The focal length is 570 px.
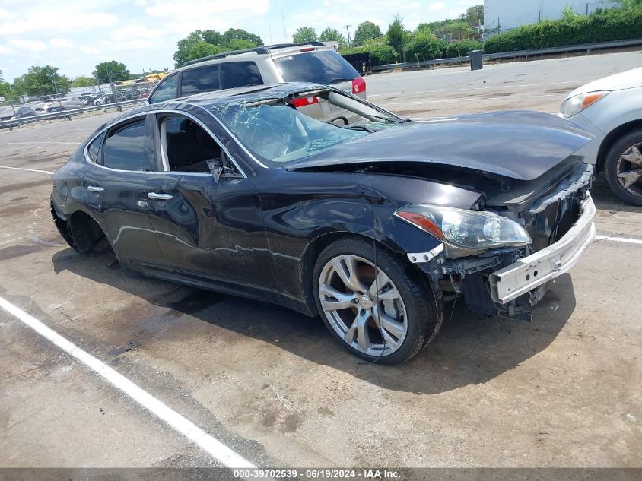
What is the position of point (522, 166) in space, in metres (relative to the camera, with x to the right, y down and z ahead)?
(1.19, -0.44, 3.39)

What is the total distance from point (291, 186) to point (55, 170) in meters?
12.0

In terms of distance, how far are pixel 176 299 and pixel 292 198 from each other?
204 cm

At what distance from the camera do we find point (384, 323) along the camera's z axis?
3.47m

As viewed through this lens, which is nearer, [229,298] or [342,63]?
[229,298]

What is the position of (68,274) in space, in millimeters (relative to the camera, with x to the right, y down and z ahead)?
(-2773, 375, 6276)

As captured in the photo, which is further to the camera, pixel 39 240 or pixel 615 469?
pixel 39 240

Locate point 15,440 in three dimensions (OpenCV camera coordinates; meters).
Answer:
(-1.81, 1.19, 3.40)

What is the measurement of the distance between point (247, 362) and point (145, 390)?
2.23 feet

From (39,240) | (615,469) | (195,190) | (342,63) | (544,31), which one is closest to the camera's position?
(615,469)

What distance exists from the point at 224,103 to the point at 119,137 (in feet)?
4.33

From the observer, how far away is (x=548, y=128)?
4.15 metres

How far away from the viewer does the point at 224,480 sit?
2.82 metres

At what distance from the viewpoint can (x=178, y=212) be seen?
451 cm

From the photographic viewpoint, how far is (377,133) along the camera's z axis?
4.52 m

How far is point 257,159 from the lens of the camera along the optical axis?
13.3 feet

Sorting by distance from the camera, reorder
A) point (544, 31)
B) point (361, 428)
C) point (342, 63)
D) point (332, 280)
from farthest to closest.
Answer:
point (544, 31)
point (342, 63)
point (332, 280)
point (361, 428)

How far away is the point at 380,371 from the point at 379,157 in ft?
4.35

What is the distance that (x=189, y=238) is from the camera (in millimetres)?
4527

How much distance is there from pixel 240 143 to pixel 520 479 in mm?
2809

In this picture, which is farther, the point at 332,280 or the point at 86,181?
the point at 86,181

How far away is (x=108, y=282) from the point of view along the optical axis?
5.91 metres

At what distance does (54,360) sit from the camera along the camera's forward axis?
170 inches
